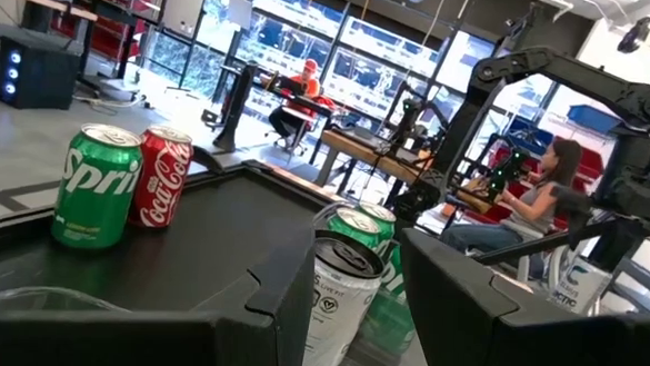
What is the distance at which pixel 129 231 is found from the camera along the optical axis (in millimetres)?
468

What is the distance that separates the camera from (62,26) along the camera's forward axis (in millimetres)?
4171

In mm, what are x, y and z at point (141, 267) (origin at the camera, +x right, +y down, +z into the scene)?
(-211, 97, 411)

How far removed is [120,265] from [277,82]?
14.267ft

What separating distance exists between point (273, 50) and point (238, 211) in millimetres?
4549

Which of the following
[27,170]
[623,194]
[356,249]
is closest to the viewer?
[356,249]

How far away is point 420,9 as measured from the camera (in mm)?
4430

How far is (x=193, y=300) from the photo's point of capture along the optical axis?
1.289ft

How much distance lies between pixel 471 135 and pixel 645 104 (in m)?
0.261

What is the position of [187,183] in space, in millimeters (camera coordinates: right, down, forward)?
(-255, 0, 664)

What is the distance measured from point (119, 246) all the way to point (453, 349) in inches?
17.79

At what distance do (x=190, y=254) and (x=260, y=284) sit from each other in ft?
1.448

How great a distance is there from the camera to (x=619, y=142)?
1.885 feet

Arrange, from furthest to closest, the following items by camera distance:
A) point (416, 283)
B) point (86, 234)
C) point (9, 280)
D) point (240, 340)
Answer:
point (86, 234)
point (9, 280)
point (416, 283)
point (240, 340)

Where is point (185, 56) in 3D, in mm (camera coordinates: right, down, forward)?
(-1924, -1740, 4925)

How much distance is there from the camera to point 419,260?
88mm

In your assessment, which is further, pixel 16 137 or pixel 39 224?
pixel 16 137

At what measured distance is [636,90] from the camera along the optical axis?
1.822 ft

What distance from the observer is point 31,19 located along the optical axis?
3663 mm

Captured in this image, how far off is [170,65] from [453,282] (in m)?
5.627

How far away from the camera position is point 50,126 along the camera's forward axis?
325.2cm

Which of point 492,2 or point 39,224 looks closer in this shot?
point 39,224
